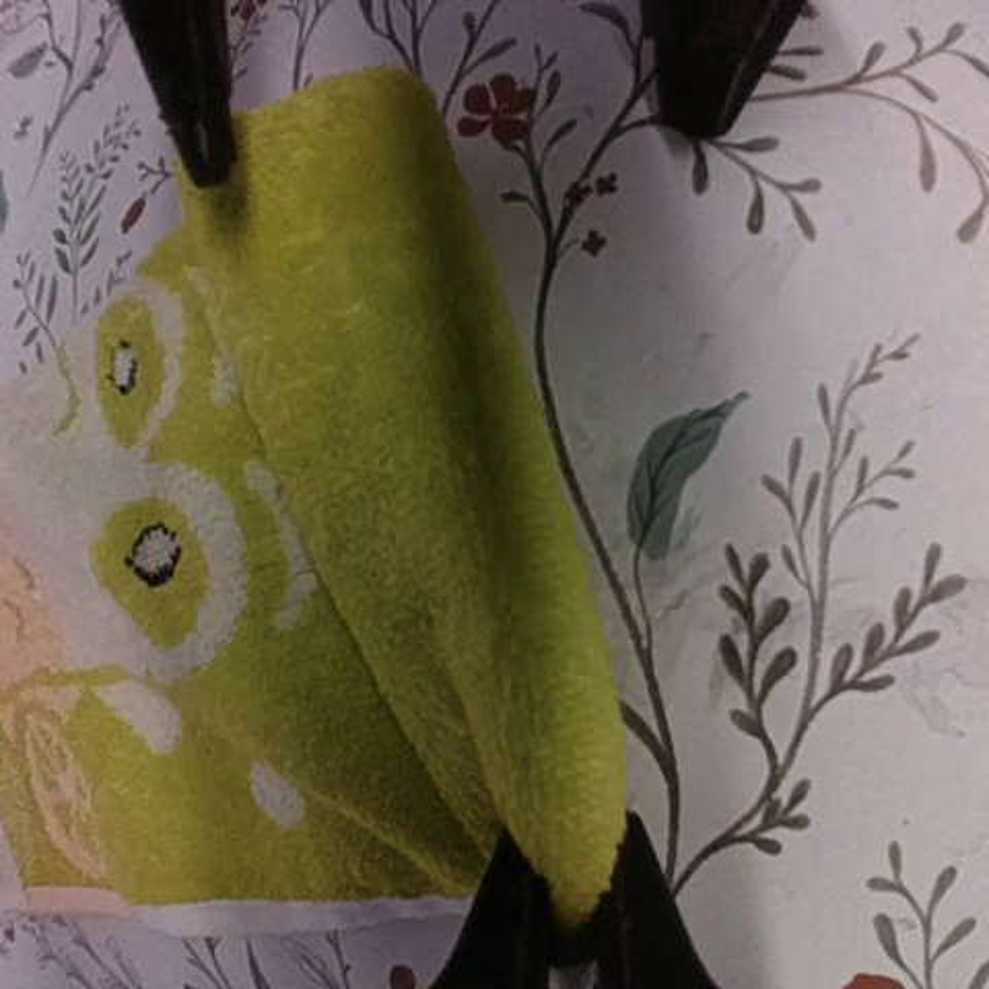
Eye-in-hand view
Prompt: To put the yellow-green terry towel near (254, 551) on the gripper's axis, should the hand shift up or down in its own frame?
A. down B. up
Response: B

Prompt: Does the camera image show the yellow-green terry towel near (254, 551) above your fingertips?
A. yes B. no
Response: A

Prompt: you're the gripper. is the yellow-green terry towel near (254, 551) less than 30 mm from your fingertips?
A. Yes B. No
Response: B

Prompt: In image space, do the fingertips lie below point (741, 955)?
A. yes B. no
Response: B

